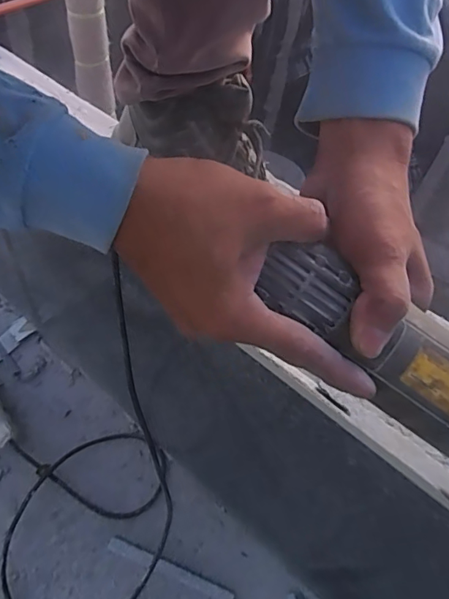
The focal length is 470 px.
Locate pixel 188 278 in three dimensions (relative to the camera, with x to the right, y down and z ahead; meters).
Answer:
(-0.016, -0.010, 0.215)

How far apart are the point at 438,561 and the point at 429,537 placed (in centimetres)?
3.0

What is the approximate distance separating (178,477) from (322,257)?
0.596 metres

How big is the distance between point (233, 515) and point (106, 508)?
185 mm

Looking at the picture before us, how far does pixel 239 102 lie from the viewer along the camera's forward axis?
15.80 inches

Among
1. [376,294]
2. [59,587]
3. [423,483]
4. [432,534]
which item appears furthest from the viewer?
[59,587]

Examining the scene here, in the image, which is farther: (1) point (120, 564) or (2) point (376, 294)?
(1) point (120, 564)

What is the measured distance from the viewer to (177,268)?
0.701 feet

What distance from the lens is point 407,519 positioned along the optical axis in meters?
0.385

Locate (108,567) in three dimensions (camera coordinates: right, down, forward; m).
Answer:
(-0.160, 0.363, 0.680)

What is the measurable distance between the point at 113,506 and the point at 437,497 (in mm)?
521

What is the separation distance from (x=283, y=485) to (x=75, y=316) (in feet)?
1.776

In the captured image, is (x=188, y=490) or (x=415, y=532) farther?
(x=188, y=490)

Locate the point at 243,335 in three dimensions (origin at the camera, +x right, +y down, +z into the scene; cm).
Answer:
(0.9, 1.6, 22.8)

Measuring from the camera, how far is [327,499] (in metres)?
0.459

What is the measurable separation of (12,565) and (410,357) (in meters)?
0.654

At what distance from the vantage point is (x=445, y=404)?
9.59 inches

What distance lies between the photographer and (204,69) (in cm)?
36.1

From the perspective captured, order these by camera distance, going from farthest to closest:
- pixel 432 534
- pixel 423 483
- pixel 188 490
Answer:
1. pixel 188 490
2. pixel 432 534
3. pixel 423 483

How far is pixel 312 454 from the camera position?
420 millimetres

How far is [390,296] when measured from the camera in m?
0.223

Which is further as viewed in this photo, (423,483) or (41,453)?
(41,453)

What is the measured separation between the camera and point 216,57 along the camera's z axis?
36.5cm
